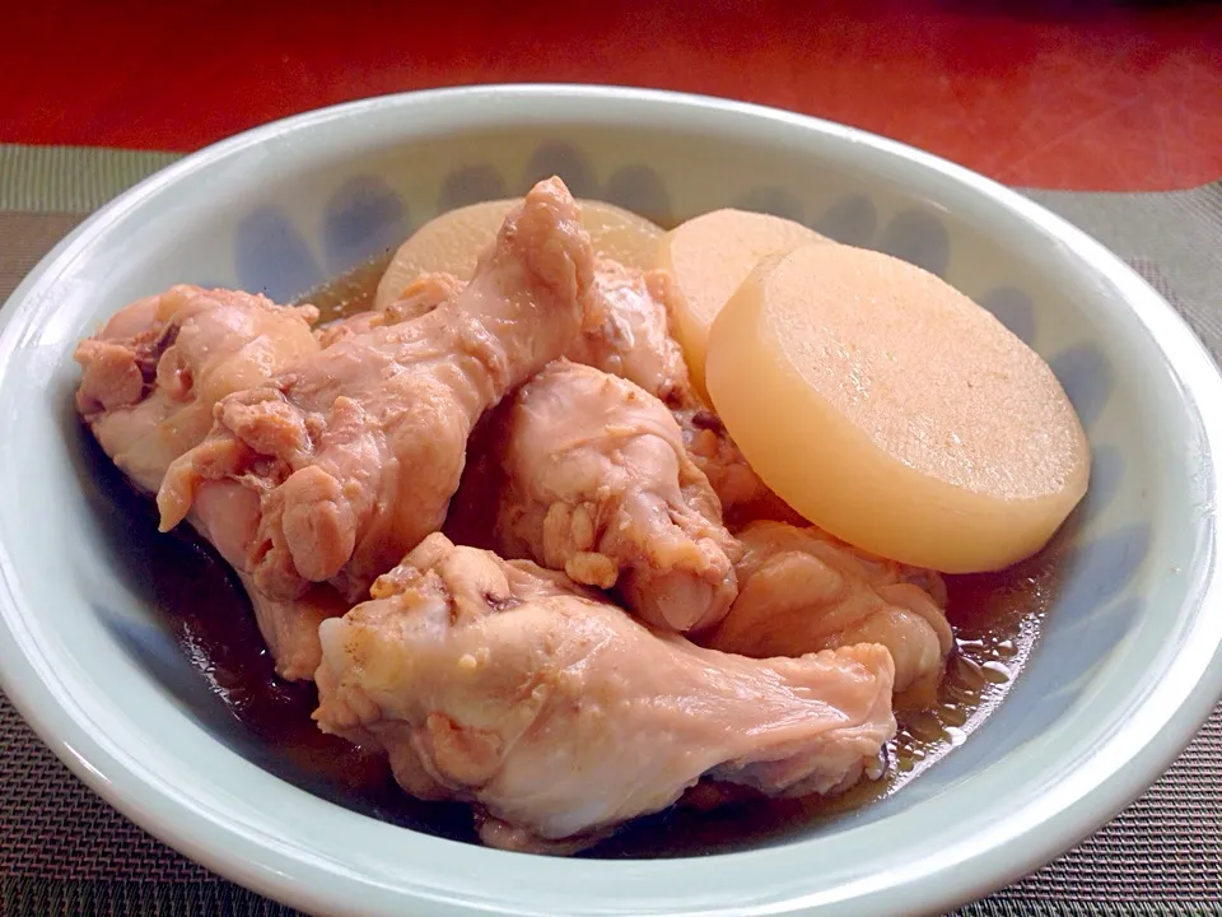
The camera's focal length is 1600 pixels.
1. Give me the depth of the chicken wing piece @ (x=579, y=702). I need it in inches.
9.1 in
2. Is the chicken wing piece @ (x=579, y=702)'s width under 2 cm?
no
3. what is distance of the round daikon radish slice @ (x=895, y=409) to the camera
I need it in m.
0.285 m
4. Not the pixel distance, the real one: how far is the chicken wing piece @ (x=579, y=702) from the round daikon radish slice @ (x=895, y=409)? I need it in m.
0.089 m
